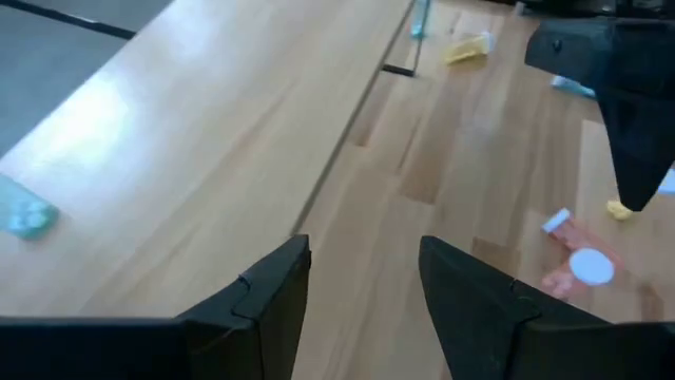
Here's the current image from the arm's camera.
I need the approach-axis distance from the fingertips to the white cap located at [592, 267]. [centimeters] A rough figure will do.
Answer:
12cm
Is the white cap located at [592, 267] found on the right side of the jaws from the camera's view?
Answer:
yes
